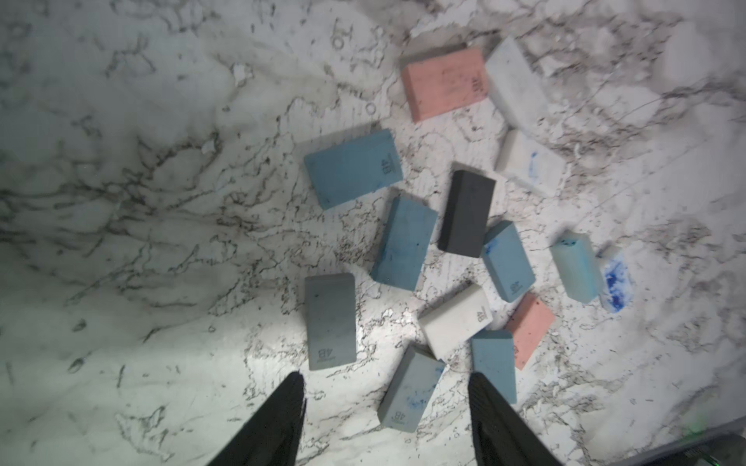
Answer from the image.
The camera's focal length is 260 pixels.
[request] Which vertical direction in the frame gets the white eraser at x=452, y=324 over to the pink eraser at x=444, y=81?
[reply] up
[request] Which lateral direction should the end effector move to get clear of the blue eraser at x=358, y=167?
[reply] right
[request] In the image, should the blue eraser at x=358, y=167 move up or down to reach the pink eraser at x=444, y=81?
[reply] up
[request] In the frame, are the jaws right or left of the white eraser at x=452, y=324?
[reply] left
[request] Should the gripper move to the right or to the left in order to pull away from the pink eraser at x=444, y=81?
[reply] left
